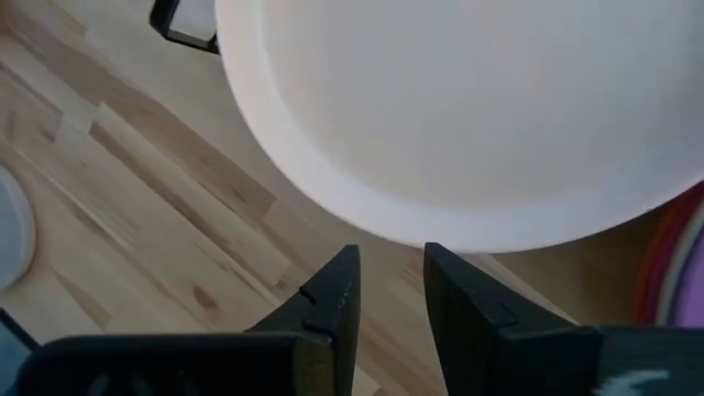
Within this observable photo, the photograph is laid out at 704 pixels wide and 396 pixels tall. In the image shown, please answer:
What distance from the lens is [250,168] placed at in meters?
0.353

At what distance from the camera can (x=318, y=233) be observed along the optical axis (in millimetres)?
345

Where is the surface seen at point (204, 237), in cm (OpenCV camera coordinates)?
(-16.7, 4.1, 38.3)

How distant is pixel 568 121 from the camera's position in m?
0.138

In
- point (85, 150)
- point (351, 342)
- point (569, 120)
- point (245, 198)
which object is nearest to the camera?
point (351, 342)

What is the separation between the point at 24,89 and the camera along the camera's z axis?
0.419 meters

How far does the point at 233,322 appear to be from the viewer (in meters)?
0.391

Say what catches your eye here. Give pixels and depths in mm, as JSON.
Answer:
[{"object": "cream plate", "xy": [473, 110], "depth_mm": 146}]

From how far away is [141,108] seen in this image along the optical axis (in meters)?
0.378

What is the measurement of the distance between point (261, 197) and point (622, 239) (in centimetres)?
31.4

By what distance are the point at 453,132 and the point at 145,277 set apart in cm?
41.3

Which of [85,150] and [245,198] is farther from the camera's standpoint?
[85,150]

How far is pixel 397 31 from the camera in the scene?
0.147 metres

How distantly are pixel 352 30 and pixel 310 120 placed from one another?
0.135 feet

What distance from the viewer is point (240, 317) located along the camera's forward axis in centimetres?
38.8

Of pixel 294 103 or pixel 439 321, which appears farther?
pixel 294 103

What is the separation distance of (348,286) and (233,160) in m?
0.313

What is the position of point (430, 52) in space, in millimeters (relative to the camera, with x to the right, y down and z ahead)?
(29, -60, 146)
